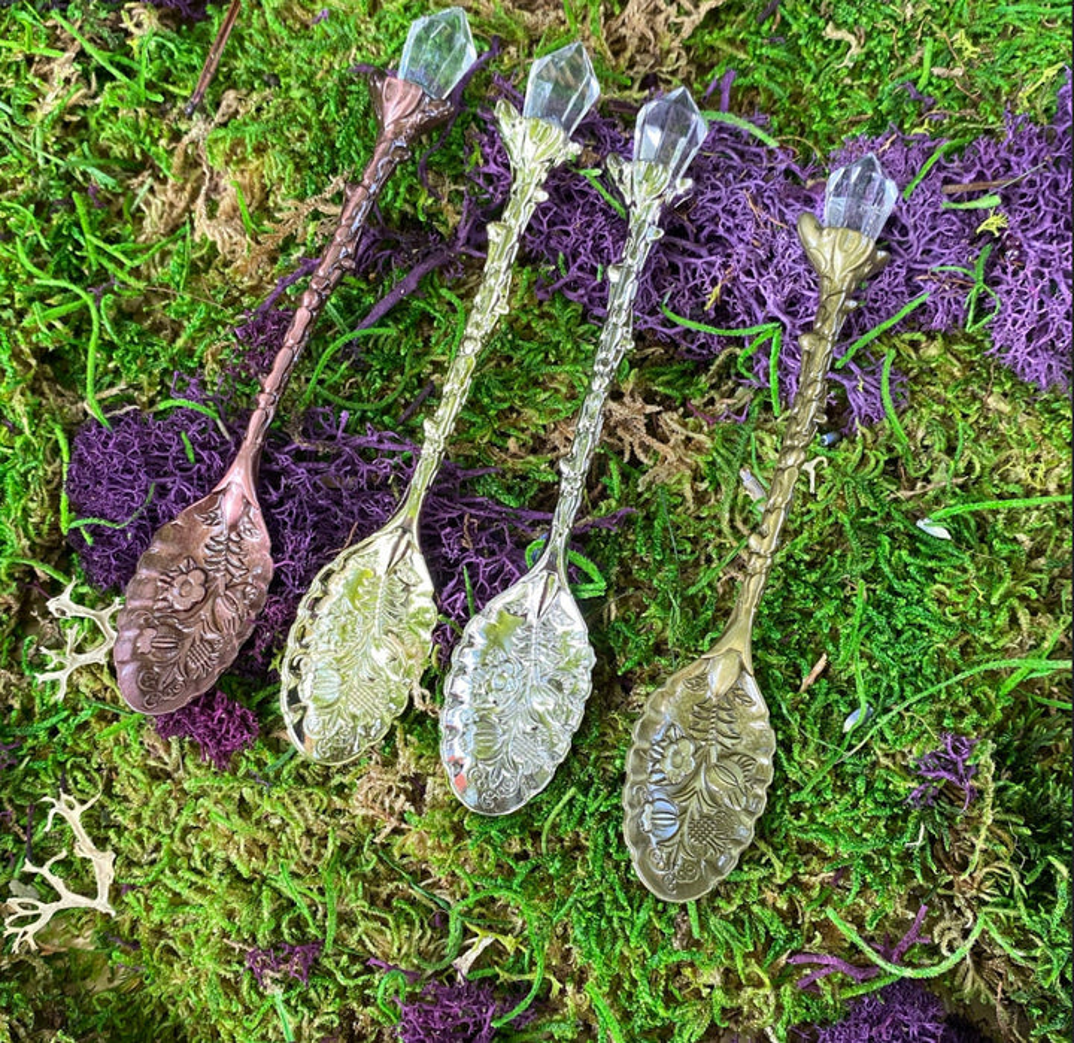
> will need to grip the spoon bowl at (x=515, y=693), how wide is it
Use mm. A rough figure will do. Leave out the unit.
22
> What's your best estimate of how long the antique spoon at (x=719, y=687) is in mm? A rough figure will do. Leave out the unit.
117
> From the image, estimate how long the spoon bowl at (x=515, y=693) really is. Use mm. A rough figure will do. Leave out the unit.
40
> In this picture, how far from the camera is the spoon bowl at (x=515, y=693) in mm? A rough figure will do. Leave out the unit.
187
> Give me the longest visible dimension of the twisted spoon handle at (x=804, y=415). Use mm. A rough figure will do. Leave out the unit.
69
